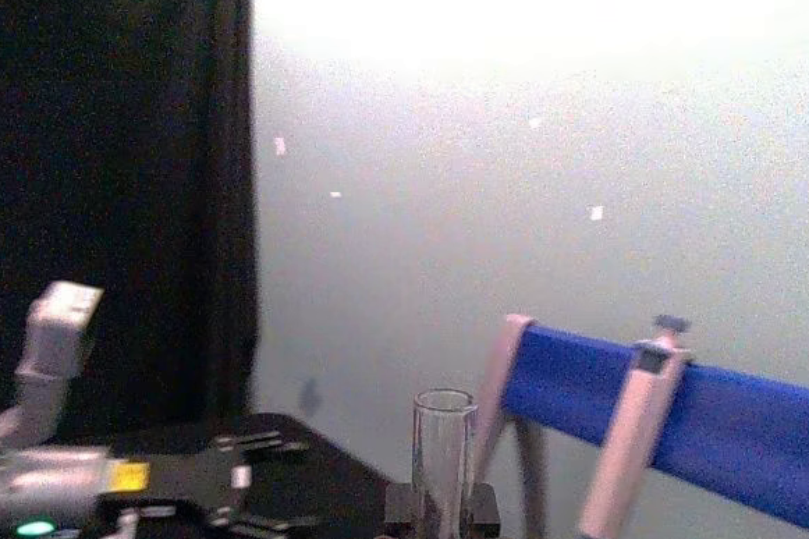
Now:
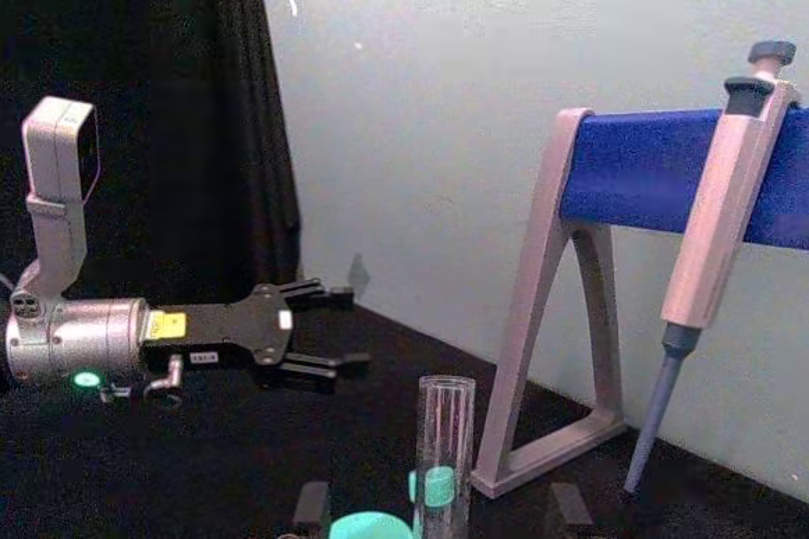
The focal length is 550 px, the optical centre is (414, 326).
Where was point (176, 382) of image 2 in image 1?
[129, 537]
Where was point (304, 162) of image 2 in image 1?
[270, 282]
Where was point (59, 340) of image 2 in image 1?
[19, 489]
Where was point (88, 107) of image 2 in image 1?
[95, 294]
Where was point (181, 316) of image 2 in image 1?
[141, 468]
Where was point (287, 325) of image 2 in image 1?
[243, 482]
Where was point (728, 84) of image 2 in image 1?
[638, 347]
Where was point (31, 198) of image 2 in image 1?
[25, 370]
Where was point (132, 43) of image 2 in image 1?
[123, 160]
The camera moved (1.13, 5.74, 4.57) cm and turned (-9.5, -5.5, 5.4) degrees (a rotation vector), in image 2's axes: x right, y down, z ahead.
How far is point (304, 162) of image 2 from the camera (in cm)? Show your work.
Same point in image 1: (270, 282)
Lens distortion: small
Corrected for the turn = (270, 282) rotated by (9.5, 5.5, -5.4) degrees = (315, 202)
Parallax in y = 202 - 162 = 40 px
Pixels from centre = 202 - 326 = -124 px
Depth = (focal length * move down - pixels from centre * move ahead) / parallax = (550 * 5.74 - (-124) * 4.57) / 40 = (3157 - (-566.68)) / 40 = 3723.68 / 40 = 93.1 cm
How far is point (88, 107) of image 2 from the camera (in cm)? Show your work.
Same point in image 1: (95, 294)
Lens distortion: small
Corrected for the turn = (95, 294) rotated by (9.5, 5.5, -5.4) degrees = (151, 232)
Parallax in y = 232 - 107 = 125 px
Pixels from centre = 232 - 326 = -94 px
Depth = (focal length * move down - pixels from centre * move ahead) / parallax = (550 * 5.74 - (-94) * 4.57) / 125 = (3157 - (-429.58)) / 125 = 3586.58 / 125 = 28.7 cm
